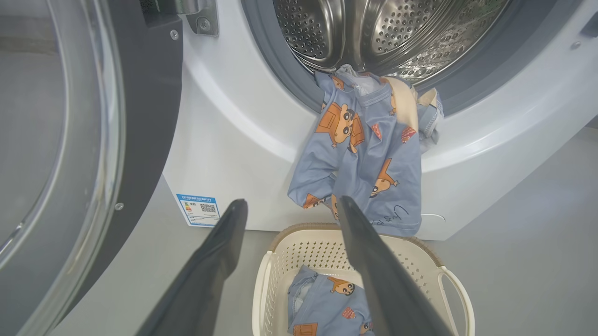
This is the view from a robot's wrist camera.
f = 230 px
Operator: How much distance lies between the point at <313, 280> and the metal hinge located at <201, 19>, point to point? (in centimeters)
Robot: 42.3 cm
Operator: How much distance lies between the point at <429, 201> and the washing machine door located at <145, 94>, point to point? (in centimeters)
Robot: 43.6 cm
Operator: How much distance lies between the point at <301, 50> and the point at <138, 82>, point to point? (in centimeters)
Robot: 50.8 cm
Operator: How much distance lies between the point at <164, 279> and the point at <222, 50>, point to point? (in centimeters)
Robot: 39.7 cm
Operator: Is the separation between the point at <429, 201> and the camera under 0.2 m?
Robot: nope
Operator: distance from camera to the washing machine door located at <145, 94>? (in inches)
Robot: 6.6 in
